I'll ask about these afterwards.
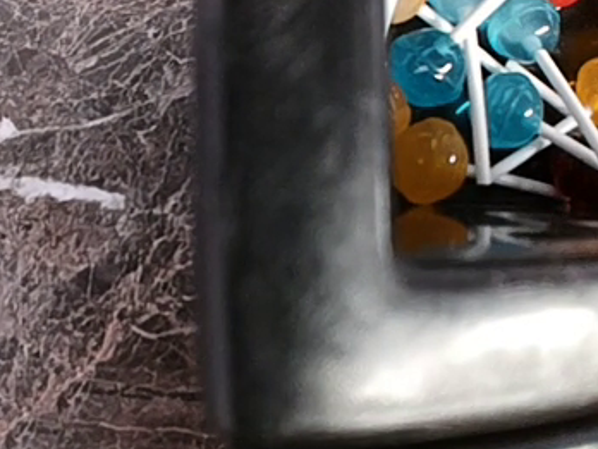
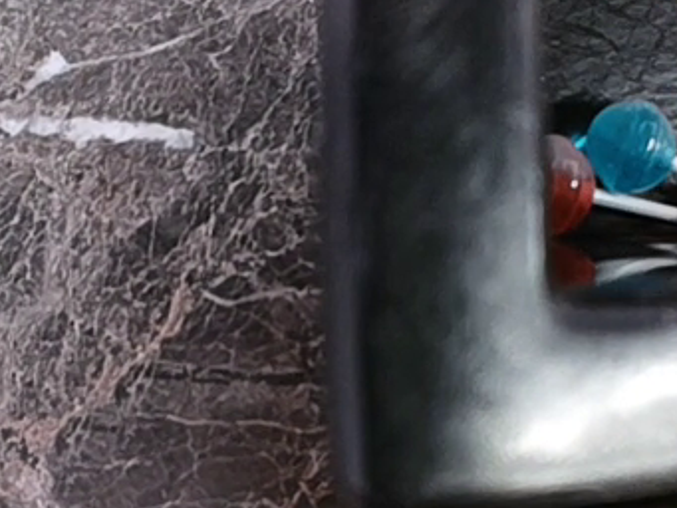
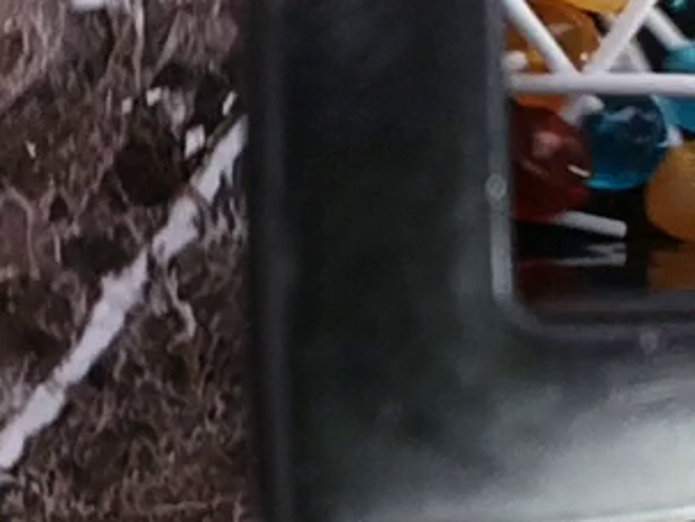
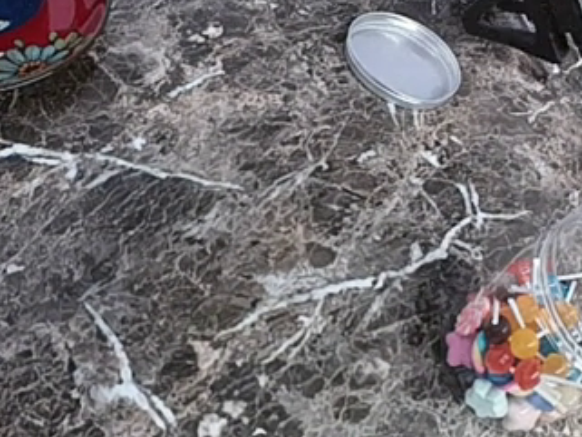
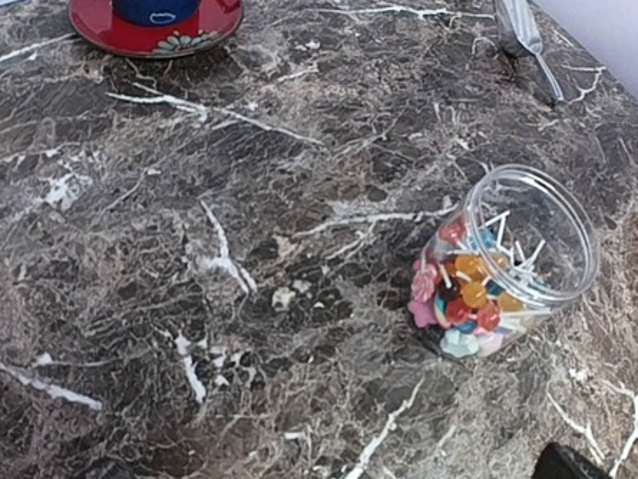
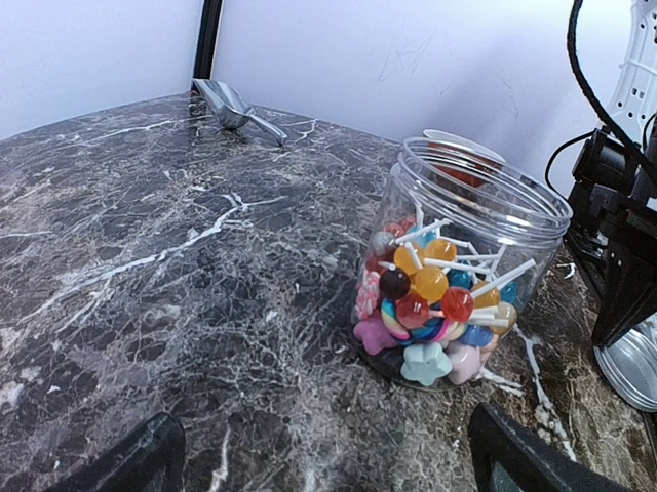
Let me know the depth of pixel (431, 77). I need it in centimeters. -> From the lens, pixel (431, 77) is about 58.4 cm away.
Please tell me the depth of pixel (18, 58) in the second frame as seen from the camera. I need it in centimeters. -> Pixel (18, 58) in the second frame appears at a camera distance of 15.0 cm.
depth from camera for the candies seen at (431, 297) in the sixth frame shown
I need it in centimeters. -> The distance from the camera to the candies seen at (431, 297) in the sixth frame shown is 13.8 cm.
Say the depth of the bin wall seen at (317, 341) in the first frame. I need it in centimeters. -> The bin wall seen at (317, 341) in the first frame sits 3.7 cm from the camera.
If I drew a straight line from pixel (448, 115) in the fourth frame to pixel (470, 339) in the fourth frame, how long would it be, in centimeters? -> The Euclidean distance from pixel (448, 115) in the fourth frame to pixel (470, 339) in the fourth frame measures 18.1 cm.
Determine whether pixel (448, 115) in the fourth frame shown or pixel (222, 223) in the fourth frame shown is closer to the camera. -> Of pixel (448, 115) in the fourth frame shown and pixel (222, 223) in the fourth frame shown, the shallower in depth is pixel (222, 223) in the fourth frame shown.
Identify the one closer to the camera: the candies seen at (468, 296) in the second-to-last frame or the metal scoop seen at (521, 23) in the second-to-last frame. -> Between the candies seen at (468, 296) in the second-to-last frame and the metal scoop seen at (521, 23) in the second-to-last frame, the one that comes first in depth is the candies.
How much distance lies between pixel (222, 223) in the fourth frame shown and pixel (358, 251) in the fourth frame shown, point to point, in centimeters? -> Pixel (222, 223) in the fourth frame shown and pixel (358, 251) in the fourth frame shown sit about 7.6 cm from each other.
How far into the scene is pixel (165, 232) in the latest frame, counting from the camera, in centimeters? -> Pixel (165, 232) in the latest frame has a depth from the camera of 22.6 cm.
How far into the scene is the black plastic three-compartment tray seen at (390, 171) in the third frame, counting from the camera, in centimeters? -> The image puts the black plastic three-compartment tray seen at (390, 171) in the third frame at a depth of 4.1 cm.
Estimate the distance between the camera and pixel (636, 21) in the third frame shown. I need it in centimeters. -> The image puts pixel (636, 21) in the third frame shown at a depth of 10.7 cm.
